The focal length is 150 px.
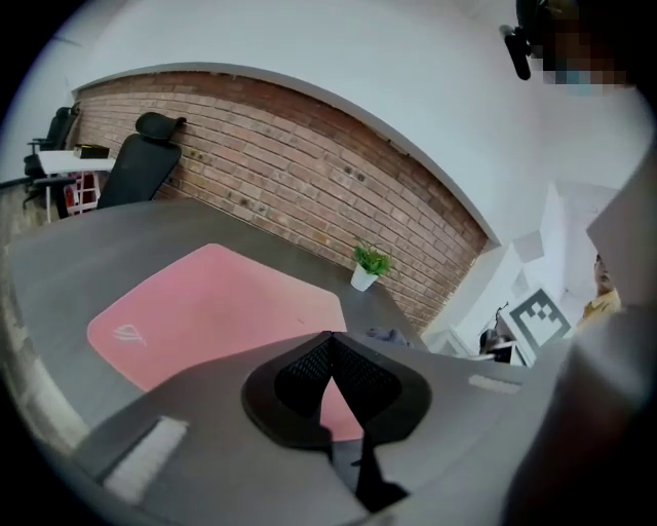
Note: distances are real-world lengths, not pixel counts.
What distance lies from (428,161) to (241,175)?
891 mm

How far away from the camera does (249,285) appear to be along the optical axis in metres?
0.349

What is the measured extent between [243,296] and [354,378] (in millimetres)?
308

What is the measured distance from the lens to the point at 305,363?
0.241ft

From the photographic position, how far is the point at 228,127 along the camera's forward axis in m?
0.543

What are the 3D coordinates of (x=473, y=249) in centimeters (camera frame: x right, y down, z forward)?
(103.9, -6.5, 88.9)

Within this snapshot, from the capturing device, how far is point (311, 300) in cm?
42.5

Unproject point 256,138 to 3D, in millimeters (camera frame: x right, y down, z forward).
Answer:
(-355, -569, 583)

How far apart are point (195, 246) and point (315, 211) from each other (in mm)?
523

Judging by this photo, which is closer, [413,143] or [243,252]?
[243,252]

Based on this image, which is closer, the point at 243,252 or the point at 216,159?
the point at 243,252

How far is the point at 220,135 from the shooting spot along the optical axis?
54.9cm

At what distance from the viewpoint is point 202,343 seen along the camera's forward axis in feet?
0.573

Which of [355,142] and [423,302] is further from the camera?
[423,302]

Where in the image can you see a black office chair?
[140, 164]

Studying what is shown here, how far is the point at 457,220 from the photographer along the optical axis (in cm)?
80.5

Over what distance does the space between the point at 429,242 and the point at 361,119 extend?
29.83 inches

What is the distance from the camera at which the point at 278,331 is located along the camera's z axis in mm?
278
